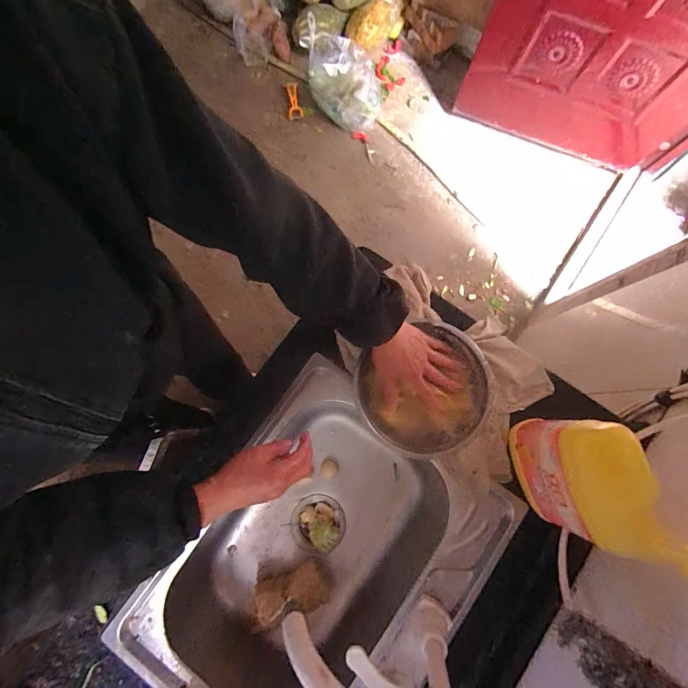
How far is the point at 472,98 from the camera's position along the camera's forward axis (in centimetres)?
145.1

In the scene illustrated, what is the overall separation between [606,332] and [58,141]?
59.11 inches

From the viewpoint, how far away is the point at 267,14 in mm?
1500

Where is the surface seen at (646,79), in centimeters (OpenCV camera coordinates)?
(93.9, -82.3, 110.7)

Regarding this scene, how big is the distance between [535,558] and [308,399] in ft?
1.417

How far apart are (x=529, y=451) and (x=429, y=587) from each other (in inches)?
10.00

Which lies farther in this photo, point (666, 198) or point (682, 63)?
point (666, 198)

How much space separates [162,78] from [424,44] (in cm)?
170.1

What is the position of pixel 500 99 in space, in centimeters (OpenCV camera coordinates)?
(60.9, -94.8, 138.2)

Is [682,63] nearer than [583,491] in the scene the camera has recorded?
No

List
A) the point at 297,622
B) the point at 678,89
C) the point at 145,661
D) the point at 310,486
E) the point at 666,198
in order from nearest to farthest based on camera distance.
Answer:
the point at 297,622 → the point at 145,661 → the point at 310,486 → the point at 678,89 → the point at 666,198

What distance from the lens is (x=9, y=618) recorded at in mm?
286

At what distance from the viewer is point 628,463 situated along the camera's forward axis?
1.205ft

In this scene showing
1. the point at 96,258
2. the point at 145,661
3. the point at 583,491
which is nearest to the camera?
the point at 96,258

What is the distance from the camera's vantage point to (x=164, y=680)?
1.662ft

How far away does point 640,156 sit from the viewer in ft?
4.373

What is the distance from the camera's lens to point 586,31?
106.9cm

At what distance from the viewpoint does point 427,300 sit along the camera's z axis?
1.959ft

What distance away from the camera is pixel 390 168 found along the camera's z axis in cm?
146.8

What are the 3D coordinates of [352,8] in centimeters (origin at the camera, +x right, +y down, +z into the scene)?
(3.4, -134.8, 143.1)

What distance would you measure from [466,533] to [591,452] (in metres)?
0.243

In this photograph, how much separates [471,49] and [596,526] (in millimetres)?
1724

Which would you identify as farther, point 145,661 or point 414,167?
point 414,167
